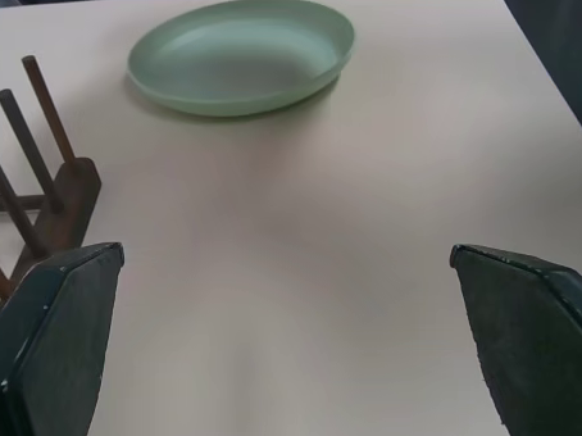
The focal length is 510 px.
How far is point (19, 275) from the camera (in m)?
0.261
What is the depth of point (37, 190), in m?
0.336
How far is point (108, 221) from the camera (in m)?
0.307
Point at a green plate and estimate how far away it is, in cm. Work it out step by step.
Pixel: (242, 54)
Edge pixels: (127, 67), (352, 48)
Size in pixels = √((352 - 127)² + (67 - 48)²) = 226 px
True size ≈ 18.2 cm
Distance = focal length × true size / size in pixels = 510 × 18.2 / 226 = 41.1 cm
